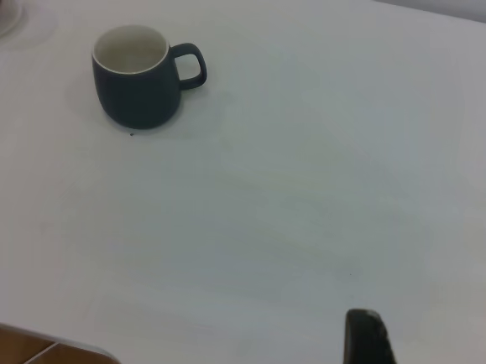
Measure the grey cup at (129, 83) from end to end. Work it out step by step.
Physical span ≈ 10.7 cm
Opposite edges: (105, 110), (168, 42)
Apparent span = sqrt((168 - 105)^2 + (110 - 42)^2) = 93 px
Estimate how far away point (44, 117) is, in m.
0.599
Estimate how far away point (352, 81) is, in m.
0.648
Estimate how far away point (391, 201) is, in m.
0.557
